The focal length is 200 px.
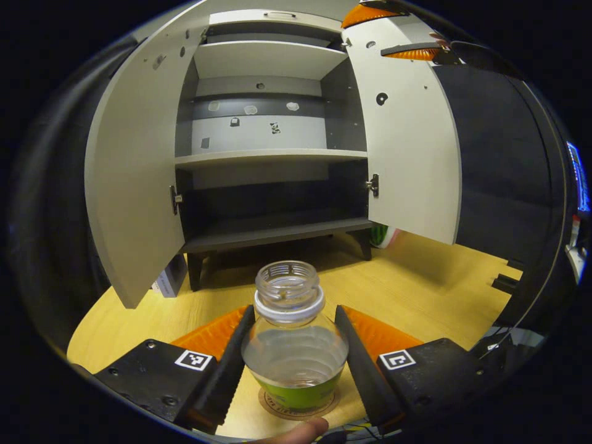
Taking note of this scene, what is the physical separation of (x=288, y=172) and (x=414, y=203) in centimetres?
43.0

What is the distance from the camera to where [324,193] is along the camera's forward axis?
2.329ft

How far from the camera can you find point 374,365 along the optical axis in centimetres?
6.1

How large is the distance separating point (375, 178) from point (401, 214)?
0.118 meters

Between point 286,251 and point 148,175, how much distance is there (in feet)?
1.571

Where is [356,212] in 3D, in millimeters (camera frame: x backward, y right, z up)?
(-551, 174, 32)

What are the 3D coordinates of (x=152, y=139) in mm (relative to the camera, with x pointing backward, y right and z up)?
(-210, -212, 140)

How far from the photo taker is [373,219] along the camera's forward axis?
1.569 ft

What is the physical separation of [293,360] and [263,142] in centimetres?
68.9

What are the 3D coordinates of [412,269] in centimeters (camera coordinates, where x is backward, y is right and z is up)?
(-44.9, 31.4, -14.4)

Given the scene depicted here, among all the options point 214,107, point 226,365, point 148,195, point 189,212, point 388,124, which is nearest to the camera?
point 226,365

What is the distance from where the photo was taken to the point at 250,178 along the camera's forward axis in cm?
61.8

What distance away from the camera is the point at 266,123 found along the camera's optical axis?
2.018 feet

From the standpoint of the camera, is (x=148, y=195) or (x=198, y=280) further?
(x=198, y=280)

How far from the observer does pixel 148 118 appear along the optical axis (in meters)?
0.179

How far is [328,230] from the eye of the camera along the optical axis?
0.456 metres

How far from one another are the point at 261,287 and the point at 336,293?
34.8 centimetres

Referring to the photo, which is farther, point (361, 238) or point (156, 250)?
point (361, 238)

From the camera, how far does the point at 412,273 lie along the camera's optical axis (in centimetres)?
43.3

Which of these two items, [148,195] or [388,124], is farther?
[388,124]

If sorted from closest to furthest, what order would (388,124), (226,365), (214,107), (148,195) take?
(226,365) → (148,195) → (388,124) → (214,107)

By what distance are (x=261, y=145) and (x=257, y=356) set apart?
2.226 ft

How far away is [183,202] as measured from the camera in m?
0.389
